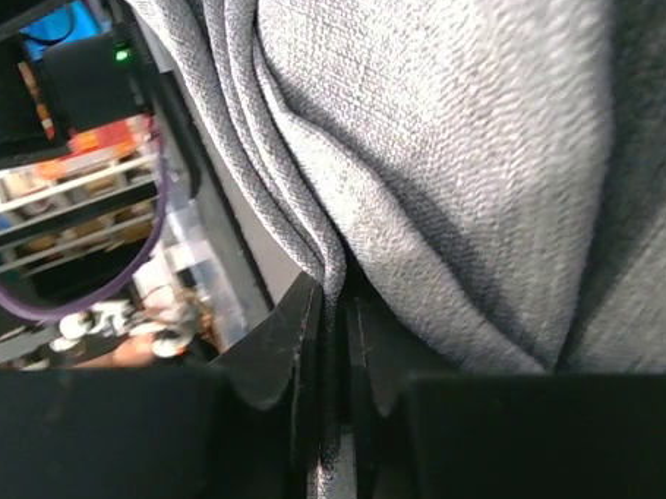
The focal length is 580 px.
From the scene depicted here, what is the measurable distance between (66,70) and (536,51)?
1.261 ft

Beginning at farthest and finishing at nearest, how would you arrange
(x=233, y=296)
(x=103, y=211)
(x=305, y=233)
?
1. (x=103, y=211)
2. (x=233, y=296)
3. (x=305, y=233)

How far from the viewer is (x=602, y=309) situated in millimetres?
79

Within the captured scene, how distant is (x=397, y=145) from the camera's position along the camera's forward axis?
103 millimetres

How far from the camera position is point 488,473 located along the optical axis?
0.04 m

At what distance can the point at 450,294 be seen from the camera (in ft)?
0.32

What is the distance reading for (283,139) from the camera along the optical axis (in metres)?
0.13

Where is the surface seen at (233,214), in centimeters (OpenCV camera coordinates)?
(-6.3, -2.2, 36.3)

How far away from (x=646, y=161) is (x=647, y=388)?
3.8 cm

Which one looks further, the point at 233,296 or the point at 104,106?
the point at 233,296

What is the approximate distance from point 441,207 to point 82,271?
12.408 ft

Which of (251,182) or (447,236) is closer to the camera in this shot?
(447,236)

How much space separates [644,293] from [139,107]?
1.288 ft

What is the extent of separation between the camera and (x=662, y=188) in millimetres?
62

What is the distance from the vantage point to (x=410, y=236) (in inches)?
4.03

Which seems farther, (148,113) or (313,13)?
(148,113)

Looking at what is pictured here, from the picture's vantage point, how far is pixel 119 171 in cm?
312.6

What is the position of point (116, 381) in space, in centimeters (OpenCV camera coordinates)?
(-1.4, 0.9, 3.9)

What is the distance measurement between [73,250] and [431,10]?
384.0 cm

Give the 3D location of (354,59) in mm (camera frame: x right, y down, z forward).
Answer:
(4, -35, 105)

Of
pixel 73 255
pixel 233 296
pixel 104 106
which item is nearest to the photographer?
pixel 104 106

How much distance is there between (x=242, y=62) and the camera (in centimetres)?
12.8

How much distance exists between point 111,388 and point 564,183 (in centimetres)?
5.8
